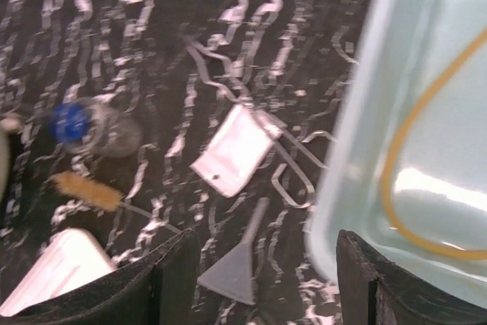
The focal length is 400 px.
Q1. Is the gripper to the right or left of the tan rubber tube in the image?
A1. Left.

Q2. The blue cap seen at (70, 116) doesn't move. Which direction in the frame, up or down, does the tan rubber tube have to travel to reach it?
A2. Up.

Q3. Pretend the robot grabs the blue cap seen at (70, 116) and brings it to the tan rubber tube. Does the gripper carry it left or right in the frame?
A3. Right.

